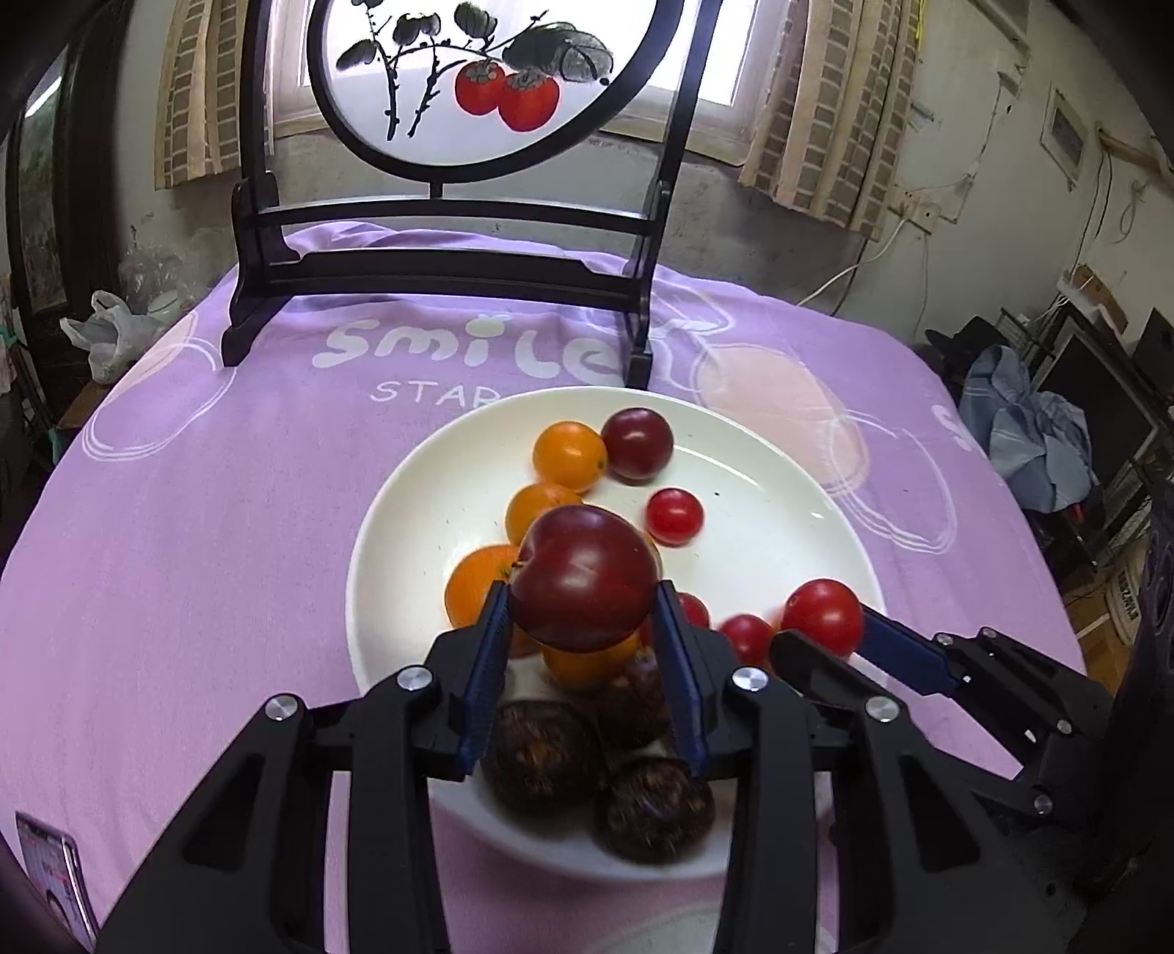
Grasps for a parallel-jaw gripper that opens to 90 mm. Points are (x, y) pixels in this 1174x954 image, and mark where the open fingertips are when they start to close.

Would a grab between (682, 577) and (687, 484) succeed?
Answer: Yes

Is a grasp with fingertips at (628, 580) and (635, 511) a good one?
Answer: No

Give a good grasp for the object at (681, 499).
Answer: [[619, 517], [717, 522]]

